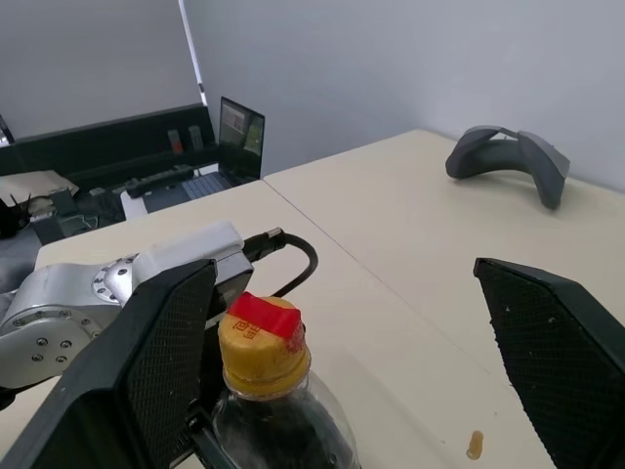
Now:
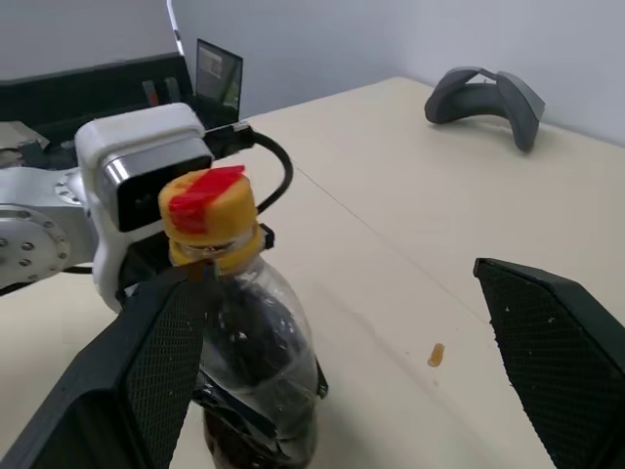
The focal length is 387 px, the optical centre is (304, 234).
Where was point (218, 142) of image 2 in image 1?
[255, 249]
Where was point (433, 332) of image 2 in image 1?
[470, 417]
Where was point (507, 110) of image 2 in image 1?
[530, 168]
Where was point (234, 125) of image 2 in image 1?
[269, 232]
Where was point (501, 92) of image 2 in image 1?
[523, 150]
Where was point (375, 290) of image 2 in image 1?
[404, 366]
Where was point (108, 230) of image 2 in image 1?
hidden
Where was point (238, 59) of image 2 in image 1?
[260, 116]
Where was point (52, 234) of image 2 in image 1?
[88, 330]
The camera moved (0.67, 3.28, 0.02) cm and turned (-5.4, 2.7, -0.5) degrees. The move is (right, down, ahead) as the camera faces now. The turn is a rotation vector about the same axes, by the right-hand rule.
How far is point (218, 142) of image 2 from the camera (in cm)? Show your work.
Same point in image 1: (255, 249)
Lens distortion: small
Corrected for the turn = (255, 249) rotated by (5.4, -2.7, 0.5) degrees = (236, 212)
Parallax in y = 212 − 142 = 70 px
Pixels from centre = 212 − 234 = -22 px
Depth = (focal length × move down − pixels from centre × move ahead) / parallax = (387 × 3.28 − (-22) × 0.02) / 70 = (1269.36 − (-0.44)) / 70 = 1269.8 / 70 = 18.1 cm
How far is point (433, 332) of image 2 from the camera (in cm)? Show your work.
Same point in image 1: (470, 417)
Lens distortion: small
Corrected for the turn = (470, 417) rotated by (5.4, -2.7, 0.5) degrees = (442, 373)
Parallax in y = 373 − 332 = 41 px
Pixels from centre = 373 − 234 = 139 px
Depth = (focal length × move down − pixels from centre × move ahead) / parallax = (387 × 3.28 − 139 × 0.02) / 41 = (1269.36 − 2.78) / 41 = 1266.58 / 41 = 30.9 cm
